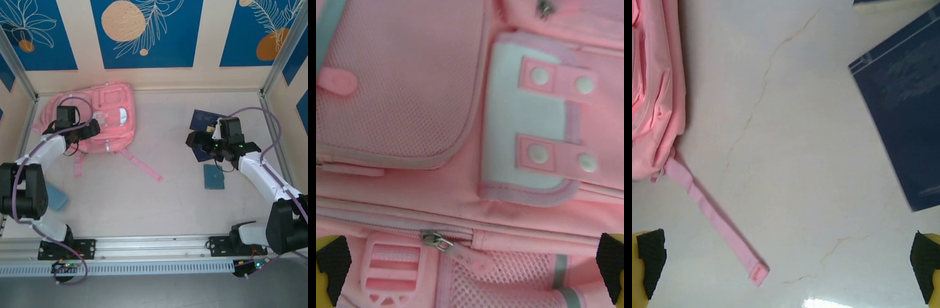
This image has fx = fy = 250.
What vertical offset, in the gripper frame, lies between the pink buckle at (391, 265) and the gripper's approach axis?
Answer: 0.042 meters down
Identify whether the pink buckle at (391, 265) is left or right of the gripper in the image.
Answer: Left
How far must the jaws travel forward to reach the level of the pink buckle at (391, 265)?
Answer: About 0.027 meters
